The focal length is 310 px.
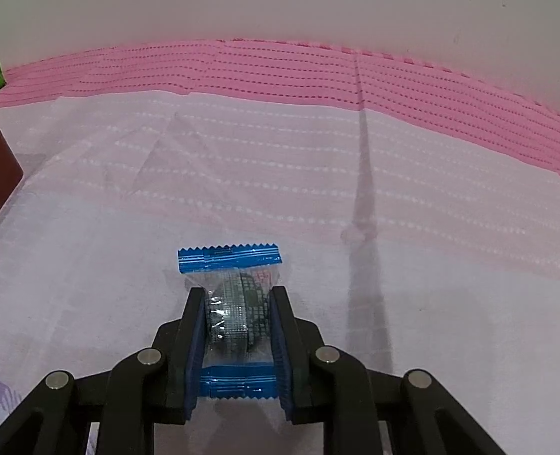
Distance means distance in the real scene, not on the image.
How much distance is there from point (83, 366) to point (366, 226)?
15.0 centimetres

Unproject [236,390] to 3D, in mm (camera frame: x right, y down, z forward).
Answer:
(-14, 57, 96)

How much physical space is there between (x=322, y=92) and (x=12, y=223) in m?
0.256

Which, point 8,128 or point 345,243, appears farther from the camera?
point 8,128

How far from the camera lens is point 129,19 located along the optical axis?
301 millimetres

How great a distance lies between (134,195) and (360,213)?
0.126 m

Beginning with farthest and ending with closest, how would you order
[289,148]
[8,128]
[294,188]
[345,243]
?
[8,128] → [289,148] → [294,188] → [345,243]

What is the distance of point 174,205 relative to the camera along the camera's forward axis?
0.521ft

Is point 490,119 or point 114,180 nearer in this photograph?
point 114,180

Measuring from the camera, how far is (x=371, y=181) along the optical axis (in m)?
0.177

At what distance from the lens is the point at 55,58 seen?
32.2cm

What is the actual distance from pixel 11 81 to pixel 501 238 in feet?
1.983

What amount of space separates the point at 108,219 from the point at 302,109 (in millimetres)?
159

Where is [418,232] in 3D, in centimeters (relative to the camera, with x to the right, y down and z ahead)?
(7.5, 0.3, 15.6)

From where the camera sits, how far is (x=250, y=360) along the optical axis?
11.1cm

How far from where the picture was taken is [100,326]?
0.113 m

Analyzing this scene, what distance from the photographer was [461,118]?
9.59 inches

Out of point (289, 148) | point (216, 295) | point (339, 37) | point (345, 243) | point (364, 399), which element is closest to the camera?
point (364, 399)

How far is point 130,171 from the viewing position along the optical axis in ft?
0.569

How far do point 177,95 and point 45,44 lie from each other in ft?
1.118

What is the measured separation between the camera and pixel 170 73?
10.23 inches

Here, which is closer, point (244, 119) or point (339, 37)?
point (244, 119)

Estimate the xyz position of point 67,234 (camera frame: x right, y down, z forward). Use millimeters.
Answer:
(-116, 5, 141)
